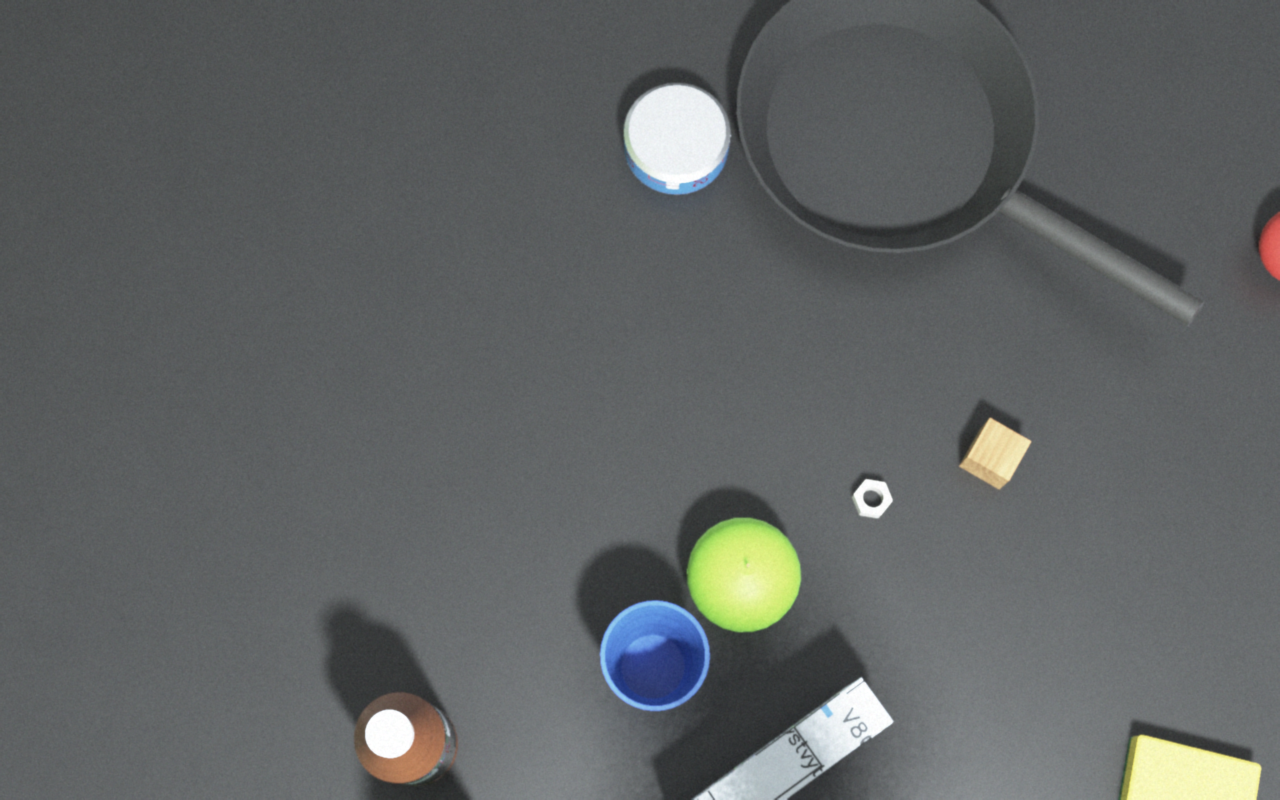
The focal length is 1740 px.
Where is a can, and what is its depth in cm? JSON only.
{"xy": [676, 138], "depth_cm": 138.0}
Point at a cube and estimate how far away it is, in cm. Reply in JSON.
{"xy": [995, 453], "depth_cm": 132.2}
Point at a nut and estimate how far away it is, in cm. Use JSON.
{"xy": [880, 491], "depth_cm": 134.0}
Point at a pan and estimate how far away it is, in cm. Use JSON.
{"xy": [907, 131], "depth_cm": 141.7}
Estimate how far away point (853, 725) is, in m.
1.218
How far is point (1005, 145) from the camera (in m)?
1.401
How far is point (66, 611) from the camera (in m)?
1.322
